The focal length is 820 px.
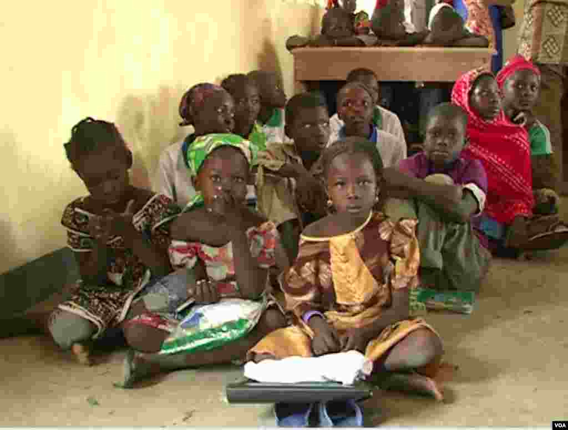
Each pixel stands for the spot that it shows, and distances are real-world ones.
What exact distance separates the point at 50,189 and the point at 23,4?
1.93 ft

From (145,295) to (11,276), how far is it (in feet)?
1.73

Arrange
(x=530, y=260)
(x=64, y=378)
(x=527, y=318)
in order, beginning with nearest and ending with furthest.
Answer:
(x=64, y=378), (x=527, y=318), (x=530, y=260)

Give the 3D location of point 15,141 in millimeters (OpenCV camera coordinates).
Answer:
(-818, -226, 2500)

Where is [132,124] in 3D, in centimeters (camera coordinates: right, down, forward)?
(-57, -34, 311)

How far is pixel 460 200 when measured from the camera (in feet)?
8.43

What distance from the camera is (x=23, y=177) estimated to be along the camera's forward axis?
2555mm

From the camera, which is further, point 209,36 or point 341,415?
point 209,36

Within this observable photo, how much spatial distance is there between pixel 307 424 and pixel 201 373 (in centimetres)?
45

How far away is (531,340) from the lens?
225 centimetres

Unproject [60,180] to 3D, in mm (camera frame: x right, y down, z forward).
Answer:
(-744, -116, 2734)

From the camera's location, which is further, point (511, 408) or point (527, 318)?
point (527, 318)

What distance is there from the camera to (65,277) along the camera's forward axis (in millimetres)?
2770

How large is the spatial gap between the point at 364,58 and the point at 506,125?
1.29 m

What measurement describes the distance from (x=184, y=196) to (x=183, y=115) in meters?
0.30

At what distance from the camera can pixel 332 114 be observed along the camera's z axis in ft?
14.6

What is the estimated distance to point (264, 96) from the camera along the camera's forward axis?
134 inches

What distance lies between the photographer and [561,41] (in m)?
4.20

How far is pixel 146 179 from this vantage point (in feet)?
10.5

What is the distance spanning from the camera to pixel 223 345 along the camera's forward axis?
2.06m

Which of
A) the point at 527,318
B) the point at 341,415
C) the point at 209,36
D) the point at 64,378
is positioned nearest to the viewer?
the point at 341,415

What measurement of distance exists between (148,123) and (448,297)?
1369mm

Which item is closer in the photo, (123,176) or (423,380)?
(423,380)
